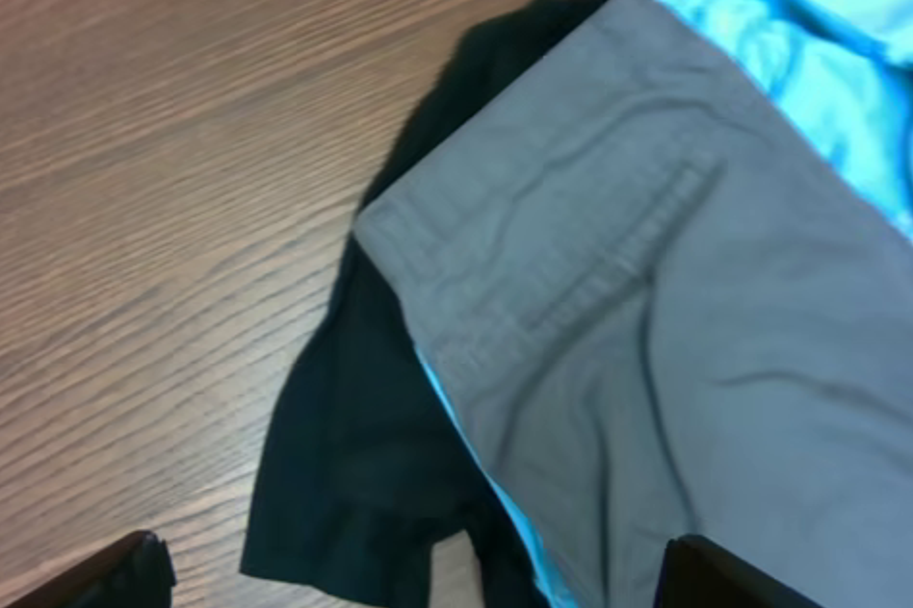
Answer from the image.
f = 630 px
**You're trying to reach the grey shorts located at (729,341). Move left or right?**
Right.

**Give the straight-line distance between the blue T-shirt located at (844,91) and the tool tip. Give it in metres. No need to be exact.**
0.38 m from the fingertips.

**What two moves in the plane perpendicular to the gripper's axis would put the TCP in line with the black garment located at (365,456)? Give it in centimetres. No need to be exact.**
You'd move 3 cm left and 12 cm down.

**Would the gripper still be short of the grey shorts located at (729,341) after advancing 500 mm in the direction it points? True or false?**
false

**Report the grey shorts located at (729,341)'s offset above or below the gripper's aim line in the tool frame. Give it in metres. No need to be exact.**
Move 0.06 m down.

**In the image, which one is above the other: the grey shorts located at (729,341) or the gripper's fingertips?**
The grey shorts located at (729,341) appears above the gripper's fingertips in the image.

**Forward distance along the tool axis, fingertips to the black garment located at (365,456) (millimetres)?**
200 mm more.

